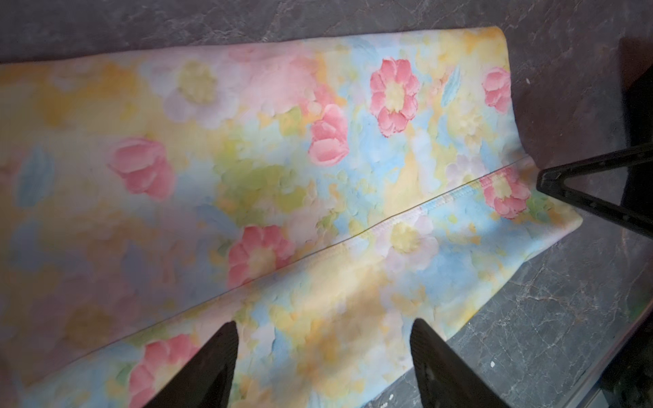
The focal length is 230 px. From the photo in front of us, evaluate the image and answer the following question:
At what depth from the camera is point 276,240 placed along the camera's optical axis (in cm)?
15.6

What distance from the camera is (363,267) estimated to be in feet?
0.558

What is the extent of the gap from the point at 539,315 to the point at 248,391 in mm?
268

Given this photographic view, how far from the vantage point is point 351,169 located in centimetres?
16.7

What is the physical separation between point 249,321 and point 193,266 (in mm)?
48

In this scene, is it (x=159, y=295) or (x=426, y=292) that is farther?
(x=426, y=292)

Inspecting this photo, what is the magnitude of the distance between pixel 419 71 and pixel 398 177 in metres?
0.076

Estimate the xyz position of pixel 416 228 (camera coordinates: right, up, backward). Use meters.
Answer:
(0.073, -0.019, -0.180)

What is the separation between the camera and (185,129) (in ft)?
0.433

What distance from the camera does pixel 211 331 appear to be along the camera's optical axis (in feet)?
0.475

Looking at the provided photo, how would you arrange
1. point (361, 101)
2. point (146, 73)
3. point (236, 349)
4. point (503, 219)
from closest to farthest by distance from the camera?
point (236, 349), point (146, 73), point (361, 101), point (503, 219)

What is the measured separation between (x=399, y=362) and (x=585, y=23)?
403mm

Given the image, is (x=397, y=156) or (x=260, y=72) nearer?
(x=260, y=72)

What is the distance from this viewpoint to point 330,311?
161 mm

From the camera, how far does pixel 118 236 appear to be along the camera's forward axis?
13.3 centimetres

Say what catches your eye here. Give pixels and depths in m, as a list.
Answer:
- floral skirt (318, 197): 0.160 m

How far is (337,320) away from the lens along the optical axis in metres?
0.159

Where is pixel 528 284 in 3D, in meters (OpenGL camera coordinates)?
(0.197, -0.074, -0.221)
